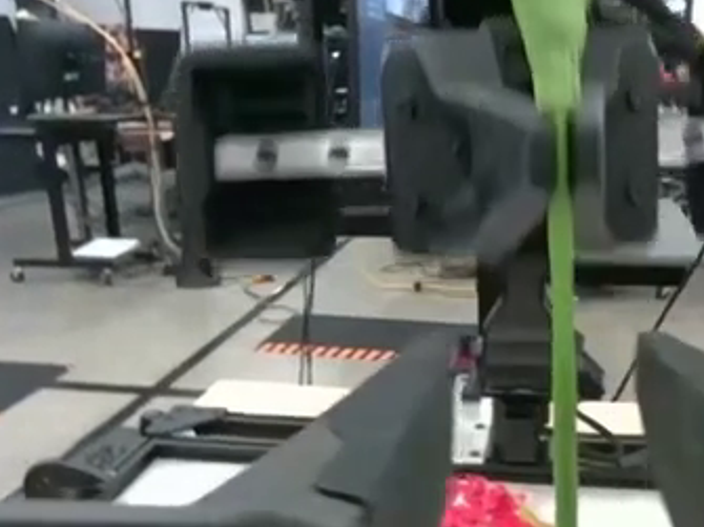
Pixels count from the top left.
depth of pixel (198, 1)
Report lengths in m. Leave out the unit.
5.64
In terms of distance from the camera, by what margin does pixel (131, 383) exceed pixel (198, 420)? Report lengths in m. Leave out the unit.
2.27
At what distance from the camera does pixel (410, 82) appear? Report lengths in m. Leave out the unit.
0.18
How far away from the viewer does pixel (702, 330) sit? Report lengths in m. Leave out the unit.
3.17
